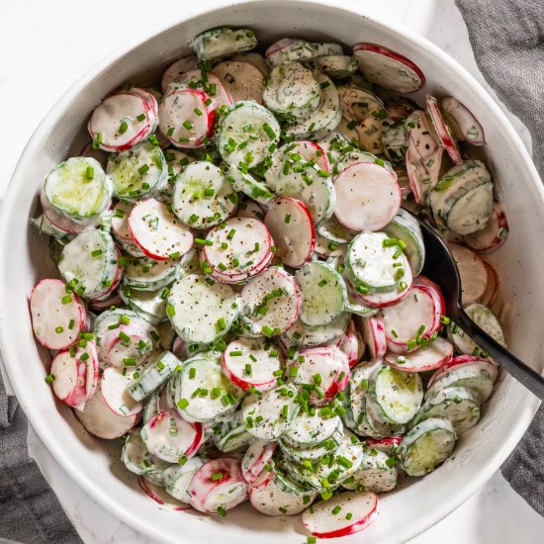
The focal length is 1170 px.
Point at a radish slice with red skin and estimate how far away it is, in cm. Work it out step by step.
Position in the image: (338, 519)
Opposite edges: (304, 525), (377, 503)
Apparent span = √((377 - 304)² + (525 - 503)²) = 76 px
Real span ≈ 3.5 cm
Depth = focal length × real span / apparent span = 1170 × 3.5 / 76 = 53.9 cm
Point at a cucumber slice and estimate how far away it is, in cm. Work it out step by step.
Position in the image: (202, 309)
Opposite edges: (168, 300), (235, 317)
Apparent span = √((235 - 168)² + (317 - 300)²) = 69 px
Real span ≈ 3.1 cm
Depth = focal length × real span / apparent span = 1170 × 3.1 / 69 = 52.6 cm
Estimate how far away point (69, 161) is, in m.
0.501
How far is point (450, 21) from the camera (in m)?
0.580
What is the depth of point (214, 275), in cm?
51.2
